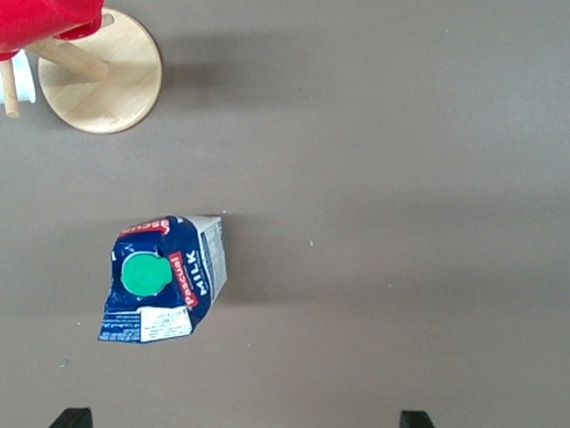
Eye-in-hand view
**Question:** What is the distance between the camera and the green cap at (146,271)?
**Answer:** Roughly 37.9 centimeters from the viewpoint.

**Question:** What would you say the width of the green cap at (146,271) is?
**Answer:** Close to 3.6 centimeters.

